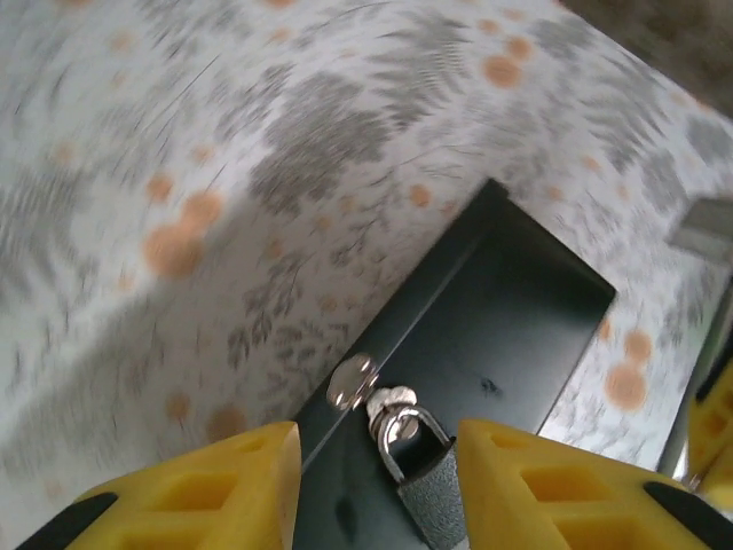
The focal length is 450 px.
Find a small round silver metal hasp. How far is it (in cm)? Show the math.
Pixel: (352, 382)
Endpoints: (329, 404), (372, 361)
Size in the image = sqrt((372 - 329)**2 + (404 - 361)**2) = 61 px
True size ~ 2.3 cm
Distance from the camera = focal length * true size / size in the image = 450 * 2.3 / 61 = 17.0 cm
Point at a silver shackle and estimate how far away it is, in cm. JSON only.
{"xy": [415, 472], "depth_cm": 16.7}
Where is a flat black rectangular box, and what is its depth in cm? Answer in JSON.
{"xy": [515, 311], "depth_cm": 19.8}
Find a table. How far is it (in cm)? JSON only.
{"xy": [230, 172], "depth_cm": 37.9}
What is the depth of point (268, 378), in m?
0.340
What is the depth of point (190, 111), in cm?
38.8
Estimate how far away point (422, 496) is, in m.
0.160
